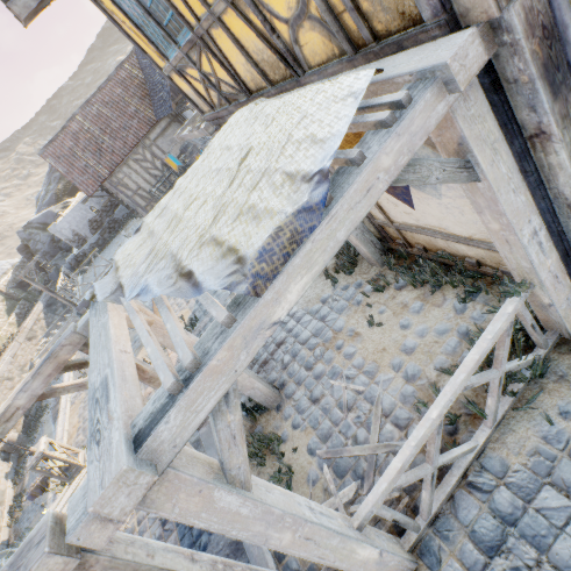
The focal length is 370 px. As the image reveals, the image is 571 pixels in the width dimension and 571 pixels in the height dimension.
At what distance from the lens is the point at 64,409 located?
1183 cm

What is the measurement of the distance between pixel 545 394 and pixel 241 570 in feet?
9.80

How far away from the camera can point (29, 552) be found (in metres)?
1.91

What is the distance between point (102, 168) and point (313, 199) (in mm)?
20658

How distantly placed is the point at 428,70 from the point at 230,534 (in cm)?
290

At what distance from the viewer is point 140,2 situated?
4.52 metres

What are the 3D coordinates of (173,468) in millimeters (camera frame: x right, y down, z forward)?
(-581, 944, 1973)

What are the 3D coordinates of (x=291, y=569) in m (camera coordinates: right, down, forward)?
(0.06, 3.06, 4.15)

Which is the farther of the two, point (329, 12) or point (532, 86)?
point (329, 12)

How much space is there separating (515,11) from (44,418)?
93.3 feet

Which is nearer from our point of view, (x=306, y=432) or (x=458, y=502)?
(x=458, y=502)

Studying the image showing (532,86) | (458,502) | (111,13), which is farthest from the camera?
(111,13)

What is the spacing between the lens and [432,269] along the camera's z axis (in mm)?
5193

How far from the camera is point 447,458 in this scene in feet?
11.0

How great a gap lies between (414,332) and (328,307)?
1.71 metres

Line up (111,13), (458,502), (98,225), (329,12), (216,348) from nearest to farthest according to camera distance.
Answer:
(216,348) < (329,12) < (458,502) < (111,13) < (98,225)

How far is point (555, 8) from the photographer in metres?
2.00

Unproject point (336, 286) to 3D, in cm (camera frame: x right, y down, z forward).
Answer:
(87, 1, 638)

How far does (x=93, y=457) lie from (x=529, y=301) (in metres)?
3.67

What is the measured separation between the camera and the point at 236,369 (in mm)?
1950

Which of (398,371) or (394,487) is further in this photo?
(398,371)

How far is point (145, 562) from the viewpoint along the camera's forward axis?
7.18 ft

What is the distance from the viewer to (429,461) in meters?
3.28
